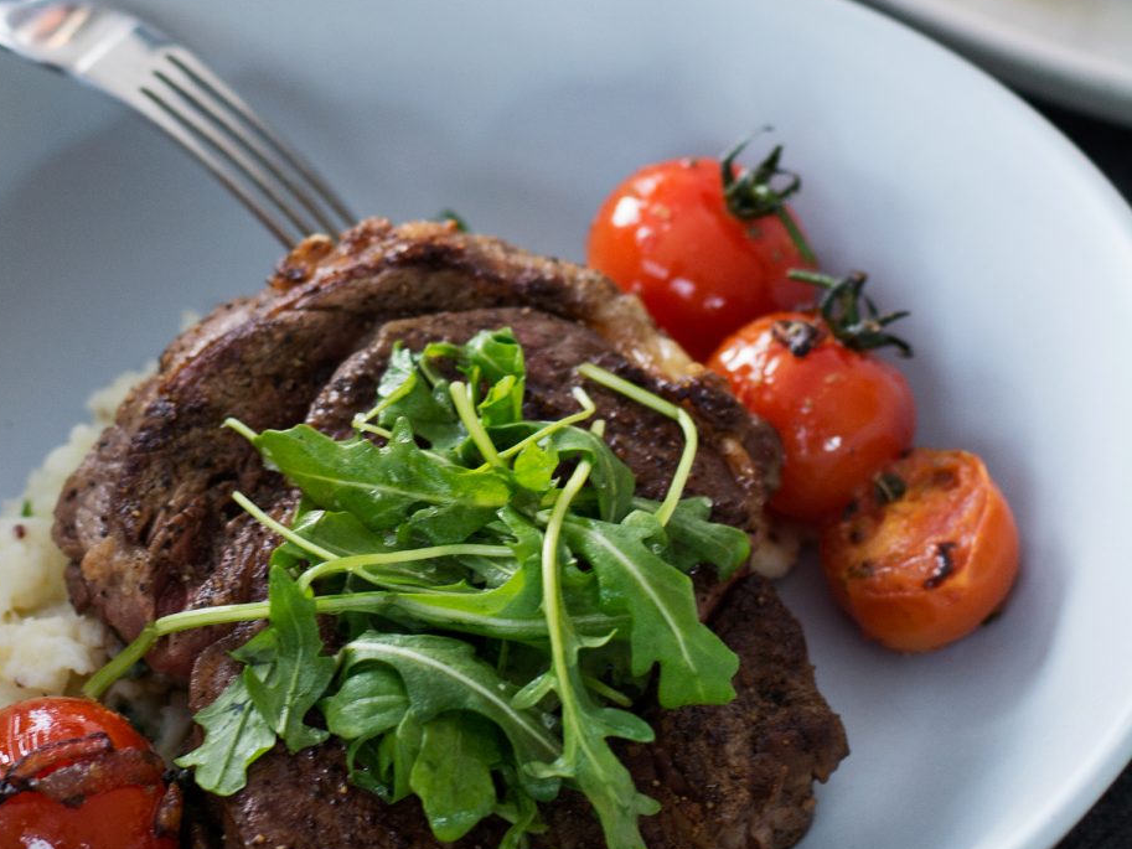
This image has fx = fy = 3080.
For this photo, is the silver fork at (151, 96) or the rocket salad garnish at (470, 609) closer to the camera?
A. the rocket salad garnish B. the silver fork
A
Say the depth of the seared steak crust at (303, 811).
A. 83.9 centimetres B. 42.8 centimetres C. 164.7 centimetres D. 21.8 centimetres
B
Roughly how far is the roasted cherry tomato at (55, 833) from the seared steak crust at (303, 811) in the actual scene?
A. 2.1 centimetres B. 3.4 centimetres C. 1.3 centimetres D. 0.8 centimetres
B
